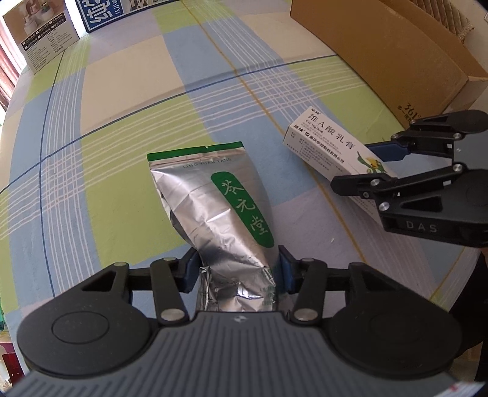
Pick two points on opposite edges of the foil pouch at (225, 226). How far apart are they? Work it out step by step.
True span: about 5.7 cm
Endpoints: (185, 240), (271, 212)
Apparent span = sqrt((271 - 185)^2 + (240 - 212)^2) = 90 px
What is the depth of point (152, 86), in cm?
25.6
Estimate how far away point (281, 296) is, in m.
0.113
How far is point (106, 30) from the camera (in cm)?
33.0
